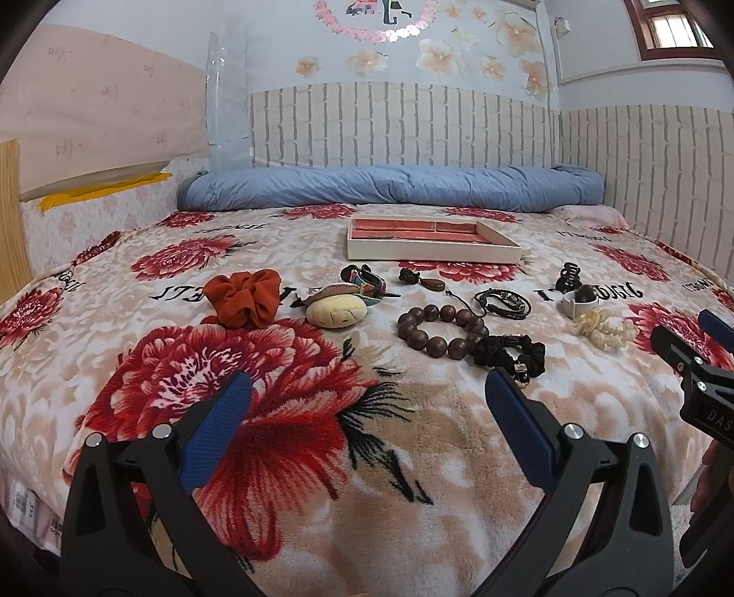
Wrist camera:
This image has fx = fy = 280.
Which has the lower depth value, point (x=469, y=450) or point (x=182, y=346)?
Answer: Point (x=469, y=450)
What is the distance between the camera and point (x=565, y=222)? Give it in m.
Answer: 0.956 meters
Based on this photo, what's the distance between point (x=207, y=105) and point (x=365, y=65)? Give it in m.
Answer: 0.896 meters
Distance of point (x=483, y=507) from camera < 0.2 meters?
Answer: Yep
